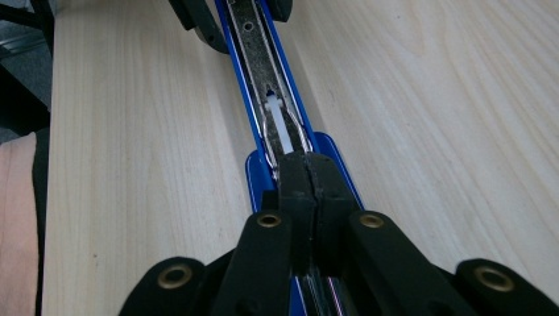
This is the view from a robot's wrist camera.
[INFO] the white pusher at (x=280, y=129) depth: 11.4 centimeters
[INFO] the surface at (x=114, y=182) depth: 16.8 centimeters
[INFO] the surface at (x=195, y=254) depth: 14.7 centimeters
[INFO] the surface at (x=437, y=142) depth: 15.1 centimeters
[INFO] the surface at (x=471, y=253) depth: 13.1 centimeters
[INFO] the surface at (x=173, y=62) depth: 19.4 centimeters
